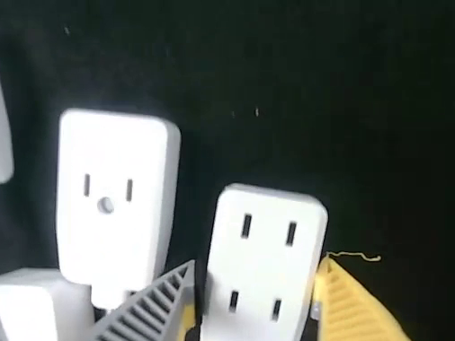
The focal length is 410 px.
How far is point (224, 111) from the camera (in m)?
0.12
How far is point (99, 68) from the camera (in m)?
0.12
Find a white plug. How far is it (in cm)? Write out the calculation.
Location: (268, 235)
Endpoints: (208, 274), (311, 291)
Size in pixels = sqrt((311 - 208)^2 + (291 - 274)^2) = 104 px
Physical size ≈ 2.8 cm
Depth = focal length * physical size / size in pixels = 410 * 2.8 / 104 = 11.0 cm
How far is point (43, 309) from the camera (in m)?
0.11
